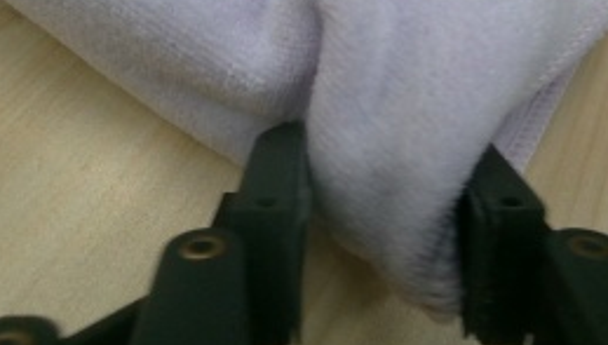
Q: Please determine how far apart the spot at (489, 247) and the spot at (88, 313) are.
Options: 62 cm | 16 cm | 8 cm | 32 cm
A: 8 cm
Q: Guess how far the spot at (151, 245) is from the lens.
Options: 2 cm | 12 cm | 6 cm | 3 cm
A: 12 cm
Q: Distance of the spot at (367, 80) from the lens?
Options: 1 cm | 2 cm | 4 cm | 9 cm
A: 9 cm
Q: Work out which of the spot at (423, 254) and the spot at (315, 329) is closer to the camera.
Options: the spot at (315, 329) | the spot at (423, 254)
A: the spot at (423, 254)
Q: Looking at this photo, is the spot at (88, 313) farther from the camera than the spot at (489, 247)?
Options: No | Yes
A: Yes
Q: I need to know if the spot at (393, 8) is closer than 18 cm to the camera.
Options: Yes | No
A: Yes
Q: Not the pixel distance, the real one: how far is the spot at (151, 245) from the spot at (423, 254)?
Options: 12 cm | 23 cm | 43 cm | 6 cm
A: 6 cm
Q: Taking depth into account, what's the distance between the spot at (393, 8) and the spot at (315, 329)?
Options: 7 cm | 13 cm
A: 7 cm
